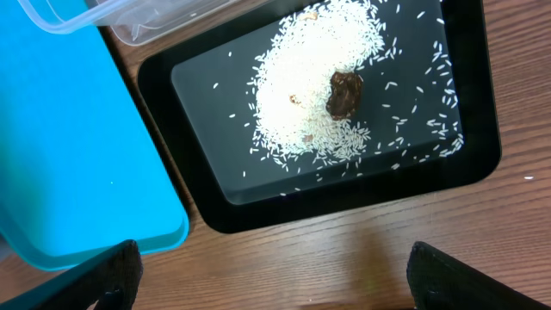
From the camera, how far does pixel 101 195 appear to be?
35.8 cm

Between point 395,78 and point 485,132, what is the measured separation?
8.8 cm

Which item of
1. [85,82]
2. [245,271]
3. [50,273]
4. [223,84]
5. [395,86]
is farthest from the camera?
[50,273]

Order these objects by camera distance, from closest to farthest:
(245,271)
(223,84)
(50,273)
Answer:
(223,84) → (245,271) → (50,273)

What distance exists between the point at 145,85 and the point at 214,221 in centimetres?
15.7

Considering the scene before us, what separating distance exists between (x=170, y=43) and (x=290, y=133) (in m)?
0.147

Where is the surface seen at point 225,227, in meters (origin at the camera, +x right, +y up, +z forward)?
(-0.053, -0.082, 0.312)

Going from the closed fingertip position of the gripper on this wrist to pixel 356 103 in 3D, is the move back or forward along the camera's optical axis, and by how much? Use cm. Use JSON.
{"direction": "forward", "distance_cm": 15.0}

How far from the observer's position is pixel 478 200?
10.52 inches

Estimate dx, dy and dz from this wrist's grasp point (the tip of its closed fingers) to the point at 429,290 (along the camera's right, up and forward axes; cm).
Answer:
(4.7, -0.6, -1.2)

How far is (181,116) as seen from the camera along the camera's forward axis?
292 millimetres

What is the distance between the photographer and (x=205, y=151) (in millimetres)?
305

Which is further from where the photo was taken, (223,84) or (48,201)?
(48,201)

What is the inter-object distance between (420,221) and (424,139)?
8.9cm

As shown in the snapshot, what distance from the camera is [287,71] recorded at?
0.256m

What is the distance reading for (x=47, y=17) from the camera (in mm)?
180

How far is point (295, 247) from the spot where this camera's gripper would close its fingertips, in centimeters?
24.6

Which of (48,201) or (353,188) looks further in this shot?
(48,201)

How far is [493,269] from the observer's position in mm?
289

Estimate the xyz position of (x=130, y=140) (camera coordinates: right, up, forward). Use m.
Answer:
(-0.164, 0.015, 0.319)

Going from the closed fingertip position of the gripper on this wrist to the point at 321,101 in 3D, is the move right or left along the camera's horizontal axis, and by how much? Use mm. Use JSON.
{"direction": "right", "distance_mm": 44}

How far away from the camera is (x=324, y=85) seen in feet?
0.817

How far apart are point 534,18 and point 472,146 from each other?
0.346ft

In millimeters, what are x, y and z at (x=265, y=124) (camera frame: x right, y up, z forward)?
(-7, 29, 280)

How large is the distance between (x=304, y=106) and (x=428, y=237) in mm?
190

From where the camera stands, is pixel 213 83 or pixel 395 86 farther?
pixel 213 83

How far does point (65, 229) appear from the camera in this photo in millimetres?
394
